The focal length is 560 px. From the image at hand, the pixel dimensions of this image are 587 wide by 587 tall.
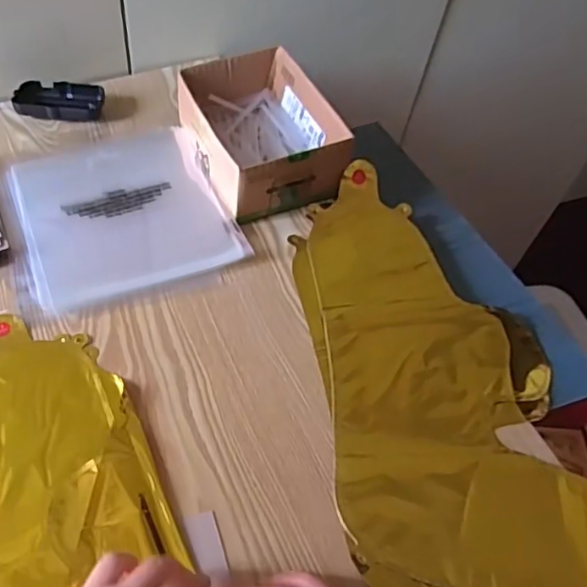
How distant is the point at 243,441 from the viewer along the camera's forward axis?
448mm

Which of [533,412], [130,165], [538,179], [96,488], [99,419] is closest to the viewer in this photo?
[96,488]

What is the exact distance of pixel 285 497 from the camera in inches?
16.66

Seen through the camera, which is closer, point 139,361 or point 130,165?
point 139,361

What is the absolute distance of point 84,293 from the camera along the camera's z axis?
52.1cm

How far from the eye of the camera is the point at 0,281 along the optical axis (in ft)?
1.71

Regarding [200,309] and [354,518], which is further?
[200,309]

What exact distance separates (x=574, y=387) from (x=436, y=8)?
23.46 inches

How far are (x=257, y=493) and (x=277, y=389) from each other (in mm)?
94

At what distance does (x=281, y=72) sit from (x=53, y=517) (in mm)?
543

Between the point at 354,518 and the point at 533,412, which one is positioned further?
the point at 533,412

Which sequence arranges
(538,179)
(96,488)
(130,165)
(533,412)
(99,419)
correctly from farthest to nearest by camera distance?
(538,179)
(130,165)
(533,412)
(99,419)
(96,488)

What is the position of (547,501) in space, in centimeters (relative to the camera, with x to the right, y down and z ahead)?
(18.0, 15.6, 45.1)

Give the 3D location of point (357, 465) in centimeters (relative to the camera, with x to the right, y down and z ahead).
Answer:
(4.6, 13.5, 44.8)

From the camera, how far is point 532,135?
1.51m

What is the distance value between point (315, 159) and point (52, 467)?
0.38m

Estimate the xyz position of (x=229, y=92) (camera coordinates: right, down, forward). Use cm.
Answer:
(-8.2, -22.9, 68.2)

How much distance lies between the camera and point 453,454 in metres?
0.47

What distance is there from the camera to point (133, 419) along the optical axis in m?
0.44

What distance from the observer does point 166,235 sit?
1.900 ft

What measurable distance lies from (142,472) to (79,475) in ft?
0.17

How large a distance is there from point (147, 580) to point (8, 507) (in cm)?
14.8

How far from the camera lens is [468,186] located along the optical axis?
1574 millimetres
